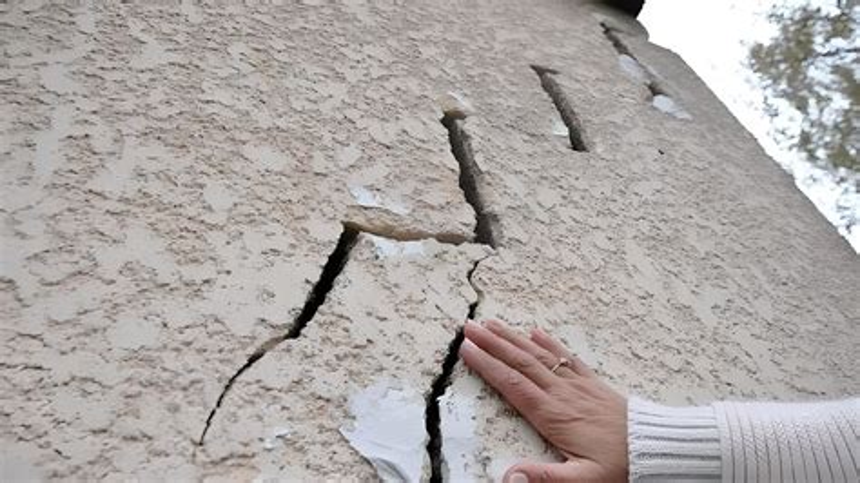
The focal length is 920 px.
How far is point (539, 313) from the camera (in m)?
0.843
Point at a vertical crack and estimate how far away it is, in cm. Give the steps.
Location: (303, 315)
Opposite edges: (198, 443), (358, 231)
Span in pixels = √((358 - 198)² + (443 - 231)²) = 266 px
True span ≈ 23.0 cm
Distance = focal length × true span / span in pixels = 920 × 23.0 / 266 = 79.5 cm
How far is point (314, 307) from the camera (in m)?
0.755
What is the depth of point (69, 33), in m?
0.860
